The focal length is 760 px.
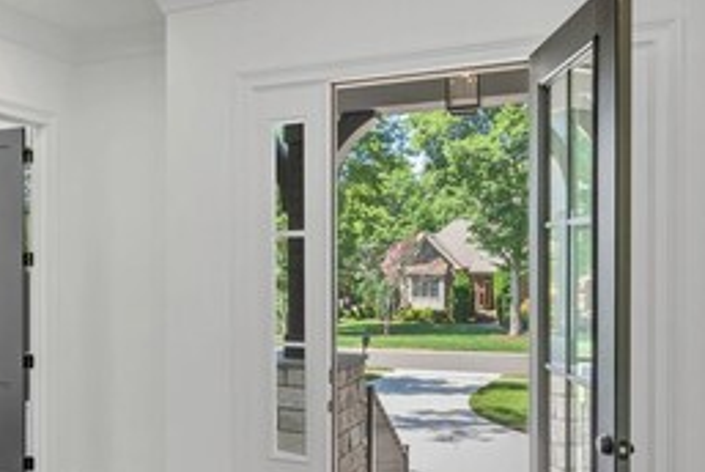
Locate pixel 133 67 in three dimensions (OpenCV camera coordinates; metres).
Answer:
(-1.37, -1.04, 4.56)

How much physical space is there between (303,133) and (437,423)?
5.04 metres

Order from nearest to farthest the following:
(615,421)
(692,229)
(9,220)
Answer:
(615,421)
(692,229)
(9,220)

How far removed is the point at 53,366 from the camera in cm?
438

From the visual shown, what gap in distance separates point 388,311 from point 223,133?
21.8ft

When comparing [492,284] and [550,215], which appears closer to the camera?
[550,215]

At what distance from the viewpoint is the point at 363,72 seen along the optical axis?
3.48 m

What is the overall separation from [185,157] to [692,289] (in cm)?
224

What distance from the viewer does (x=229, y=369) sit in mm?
3587

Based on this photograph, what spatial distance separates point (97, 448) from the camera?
4534 millimetres

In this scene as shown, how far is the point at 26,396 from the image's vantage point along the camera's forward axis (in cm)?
427

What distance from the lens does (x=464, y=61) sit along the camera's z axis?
3345 mm

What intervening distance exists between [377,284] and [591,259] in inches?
289

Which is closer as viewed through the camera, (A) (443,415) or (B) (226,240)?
(B) (226,240)

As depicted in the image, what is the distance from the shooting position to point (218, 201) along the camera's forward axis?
3651 millimetres

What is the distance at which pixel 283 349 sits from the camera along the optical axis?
357 cm

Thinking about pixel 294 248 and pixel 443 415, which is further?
pixel 443 415

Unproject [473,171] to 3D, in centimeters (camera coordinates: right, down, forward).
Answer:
(126, -70, 898)

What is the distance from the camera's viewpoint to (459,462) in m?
6.37

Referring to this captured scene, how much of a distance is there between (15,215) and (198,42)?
1.63 metres

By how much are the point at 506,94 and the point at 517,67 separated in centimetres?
196

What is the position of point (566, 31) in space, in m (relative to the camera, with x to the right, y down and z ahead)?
(0.68, -0.67, 2.75)

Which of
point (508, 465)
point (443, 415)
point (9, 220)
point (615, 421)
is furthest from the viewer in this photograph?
point (443, 415)
